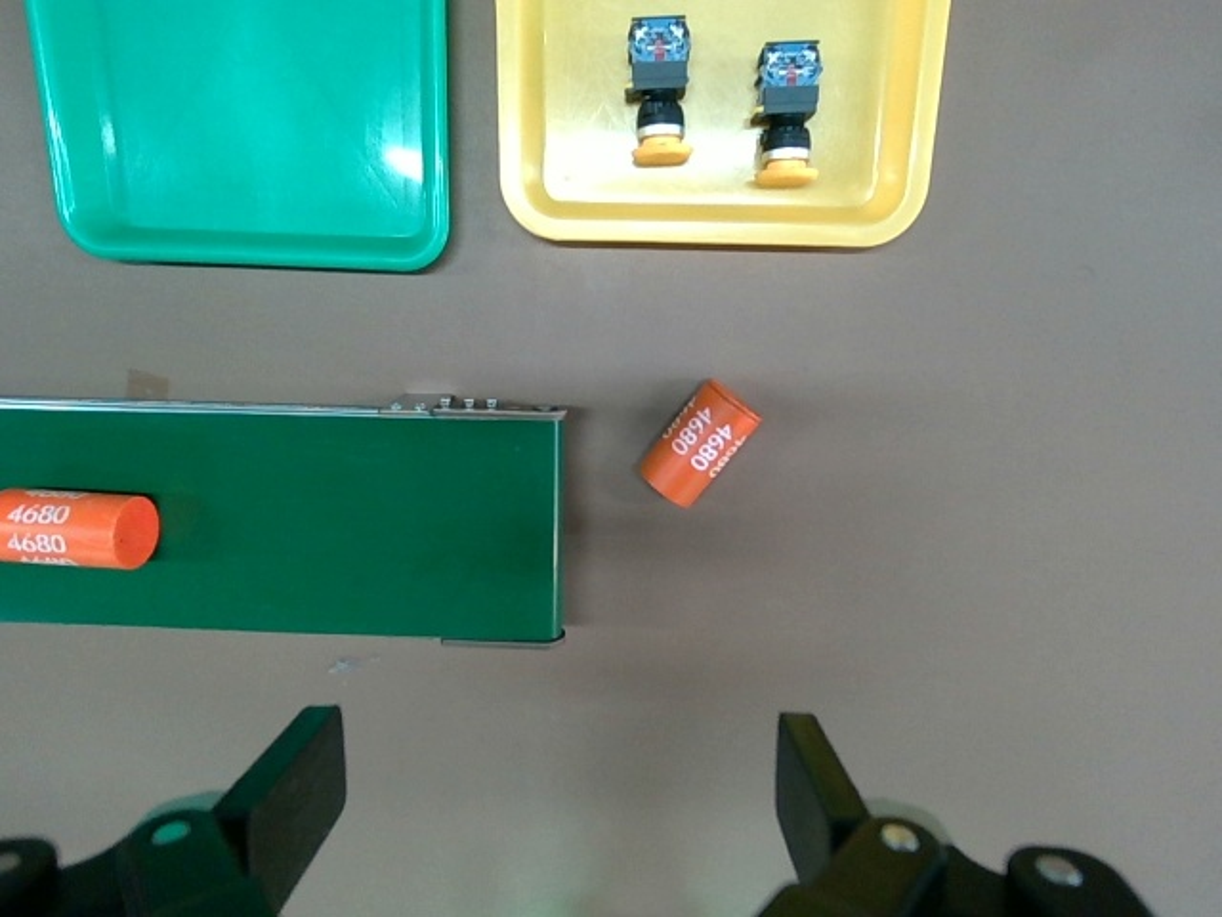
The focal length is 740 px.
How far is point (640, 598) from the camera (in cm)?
55.6
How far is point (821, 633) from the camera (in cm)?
56.0
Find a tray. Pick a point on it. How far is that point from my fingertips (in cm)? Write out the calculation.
Where the fingertips would meet: pixel (567, 730), depth ~ 16.4 cm
Tray: pixel (575, 186), depth ~ 48.4 cm
Ahead = object depth - fingertip depth = 48.4 - 16.4 = 32.0 cm
Right of the fingertips ~ -1.6 cm
Down from the fingertips ~ -24.0 cm
Straight-line distance = sqrt(ahead**2 + right**2 + down**2) = sqrt(32.0**2 + (-1.6)**2 + (-24.0)**2) = 40.0 cm
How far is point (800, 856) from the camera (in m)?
0.127
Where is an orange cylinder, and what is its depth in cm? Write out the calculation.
Pixel: (48, 526)
Edges: (77, 564), (81, 493)
Span in pixels = sqrt((81 - 77)**2 + (564 - 493)**2) = 71 px
Real span ~ 4.3 cm
Distance from the camera = focal length * real span / span in pixels = 740 * 4.3 / 71 = 44.8 cm
